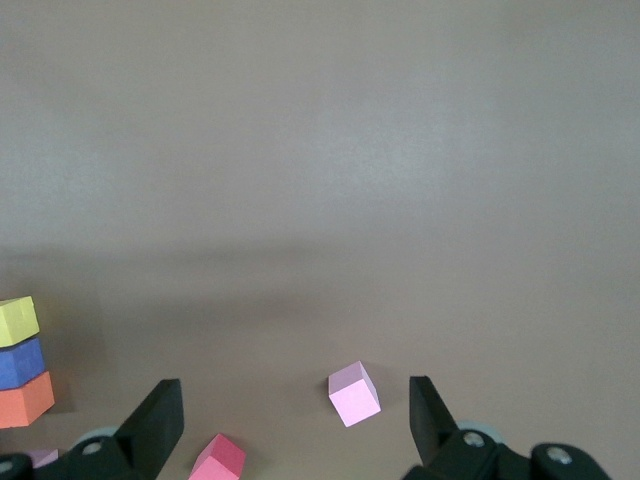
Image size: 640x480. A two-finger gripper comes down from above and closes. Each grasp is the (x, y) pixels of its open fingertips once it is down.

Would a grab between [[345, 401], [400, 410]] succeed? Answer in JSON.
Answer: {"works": false, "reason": "finger_hits_object"}

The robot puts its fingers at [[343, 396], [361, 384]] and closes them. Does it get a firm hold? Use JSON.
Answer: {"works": false, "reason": "too_narrow"}

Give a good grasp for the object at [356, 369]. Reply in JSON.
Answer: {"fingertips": [[328, 403], [376, 377]]}

